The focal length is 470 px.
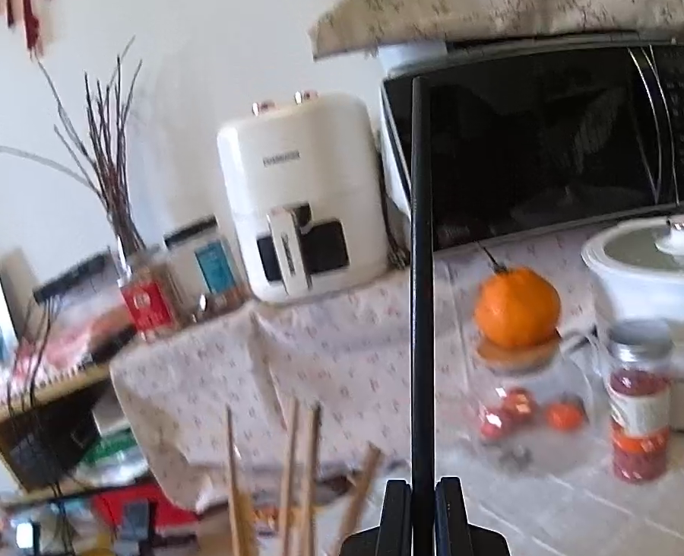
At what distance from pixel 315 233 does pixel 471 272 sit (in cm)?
22.5

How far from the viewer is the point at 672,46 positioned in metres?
0.477

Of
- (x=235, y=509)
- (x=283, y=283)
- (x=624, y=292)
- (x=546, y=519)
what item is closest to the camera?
(x=235, y=509)

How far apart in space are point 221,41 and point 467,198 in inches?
25.05

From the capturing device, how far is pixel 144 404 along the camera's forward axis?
74.6 cm

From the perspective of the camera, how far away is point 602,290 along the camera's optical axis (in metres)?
0.415

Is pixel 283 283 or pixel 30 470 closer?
pixel 283 283

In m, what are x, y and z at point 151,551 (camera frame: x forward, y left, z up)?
(0.771, 0.411, -0.515)

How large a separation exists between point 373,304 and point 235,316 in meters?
0.213

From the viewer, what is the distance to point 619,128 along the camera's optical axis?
1.749ft

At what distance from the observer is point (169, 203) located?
3.155 ft

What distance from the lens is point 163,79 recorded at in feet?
2.921

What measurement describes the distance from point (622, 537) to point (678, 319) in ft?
0.653

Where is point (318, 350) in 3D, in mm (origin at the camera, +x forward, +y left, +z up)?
(699, 37, -107)

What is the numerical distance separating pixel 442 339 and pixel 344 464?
252 millimetres

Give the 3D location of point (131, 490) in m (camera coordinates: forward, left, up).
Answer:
(0.857, 0.470, -0.421)

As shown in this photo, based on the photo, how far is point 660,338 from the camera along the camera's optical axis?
0.311 metres

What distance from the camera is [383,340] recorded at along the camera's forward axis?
2.230ft

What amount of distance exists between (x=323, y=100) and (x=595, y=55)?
1.222 feet

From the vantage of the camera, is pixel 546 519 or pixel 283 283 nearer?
pixel 546 519

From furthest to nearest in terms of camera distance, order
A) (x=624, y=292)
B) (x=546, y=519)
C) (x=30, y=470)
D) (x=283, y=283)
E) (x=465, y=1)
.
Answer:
1. (x=30, y=470)
2. (x=283, y=283)
3. (x=465, y=1)
4. (x=624, y=292)
5. (x=546, y=519)

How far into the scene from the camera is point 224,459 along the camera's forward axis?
730 mm

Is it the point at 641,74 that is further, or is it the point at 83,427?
the point at 83,427
